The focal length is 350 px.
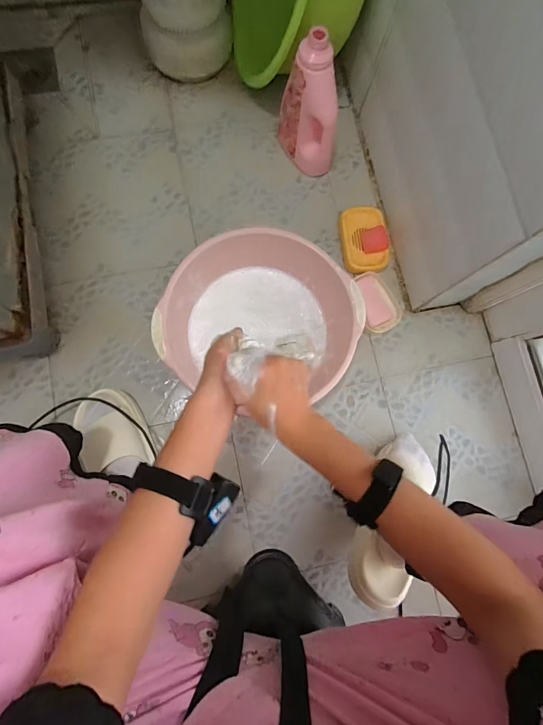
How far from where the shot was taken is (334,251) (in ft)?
2.319

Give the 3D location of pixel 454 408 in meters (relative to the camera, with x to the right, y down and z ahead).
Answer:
(0.350, 0.089, 0.676)

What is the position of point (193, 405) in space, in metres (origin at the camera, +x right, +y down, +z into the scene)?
(-0.079, 0.044, 0.360)

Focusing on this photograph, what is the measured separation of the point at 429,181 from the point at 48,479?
68.2cm

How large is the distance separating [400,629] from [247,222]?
2.229ft

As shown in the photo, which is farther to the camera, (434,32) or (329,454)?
(434,32)

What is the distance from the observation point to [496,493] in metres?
0.654

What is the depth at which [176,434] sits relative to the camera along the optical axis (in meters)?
0.349

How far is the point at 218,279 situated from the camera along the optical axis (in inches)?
25.02

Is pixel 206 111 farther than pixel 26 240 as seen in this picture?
Yes

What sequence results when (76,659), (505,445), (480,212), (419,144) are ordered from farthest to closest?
1. (505,445)
2. (419,144)
3. (480,212)
4. (76,659)

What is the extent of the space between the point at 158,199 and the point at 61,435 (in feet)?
1.640

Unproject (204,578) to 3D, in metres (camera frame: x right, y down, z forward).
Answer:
(-0.110, 0.354, 0.579)

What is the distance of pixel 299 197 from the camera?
2.364 feet

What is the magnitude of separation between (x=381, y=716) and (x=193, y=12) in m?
1.005

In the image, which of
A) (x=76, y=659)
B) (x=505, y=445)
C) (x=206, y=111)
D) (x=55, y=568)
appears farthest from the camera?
(x=206, y=111)

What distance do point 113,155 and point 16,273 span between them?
0.327 meters

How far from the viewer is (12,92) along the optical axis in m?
0.638

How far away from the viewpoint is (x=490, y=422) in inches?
26.63

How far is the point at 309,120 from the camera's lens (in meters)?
0.633

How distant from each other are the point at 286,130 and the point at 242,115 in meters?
0.126

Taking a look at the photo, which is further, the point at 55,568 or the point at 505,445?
the point at 505,445

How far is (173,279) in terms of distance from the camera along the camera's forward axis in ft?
1.814
